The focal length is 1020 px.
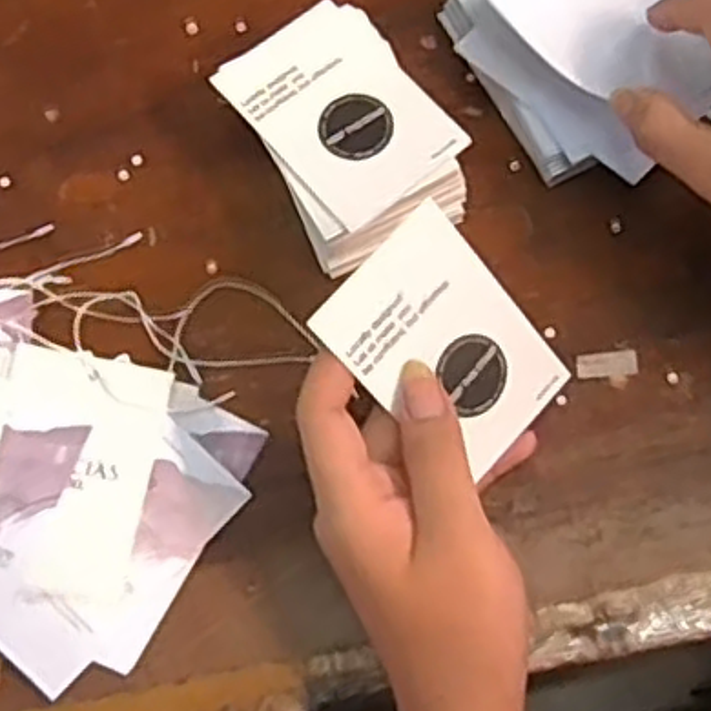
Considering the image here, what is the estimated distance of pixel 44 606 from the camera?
1.252ft

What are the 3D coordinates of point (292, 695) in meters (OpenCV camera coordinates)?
(-0.022, 0.123, 0.373)

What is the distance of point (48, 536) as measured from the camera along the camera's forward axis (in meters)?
0.387

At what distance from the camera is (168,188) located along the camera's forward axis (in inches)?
17.64

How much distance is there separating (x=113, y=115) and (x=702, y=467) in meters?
0.294

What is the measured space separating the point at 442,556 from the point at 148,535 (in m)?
0.129

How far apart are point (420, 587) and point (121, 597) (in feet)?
0.424

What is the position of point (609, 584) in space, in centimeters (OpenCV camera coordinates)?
(9.6, 8.6, 37.8)

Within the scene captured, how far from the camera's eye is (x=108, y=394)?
0.400 meters

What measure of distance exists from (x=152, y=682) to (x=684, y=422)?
22.3cm

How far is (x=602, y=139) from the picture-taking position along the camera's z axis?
40.3 cm

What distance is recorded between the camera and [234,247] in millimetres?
433

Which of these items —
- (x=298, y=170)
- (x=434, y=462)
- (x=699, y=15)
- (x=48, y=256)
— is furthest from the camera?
(x=48, y=256)

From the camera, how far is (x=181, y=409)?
0.406 m

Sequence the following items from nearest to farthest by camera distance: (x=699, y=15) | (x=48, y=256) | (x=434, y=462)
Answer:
(x=434, y=462), (x=699, y=15), (x=48, y=256)

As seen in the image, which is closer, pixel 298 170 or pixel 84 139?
pixel 298 170

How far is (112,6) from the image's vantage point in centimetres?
47.6

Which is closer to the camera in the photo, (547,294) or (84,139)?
(547,294)

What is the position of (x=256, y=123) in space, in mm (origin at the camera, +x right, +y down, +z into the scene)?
(-38, -91, 402)

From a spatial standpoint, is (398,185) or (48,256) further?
(48,256)

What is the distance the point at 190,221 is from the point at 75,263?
0.166ft

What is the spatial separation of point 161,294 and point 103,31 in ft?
0.440

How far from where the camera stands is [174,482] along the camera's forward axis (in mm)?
395
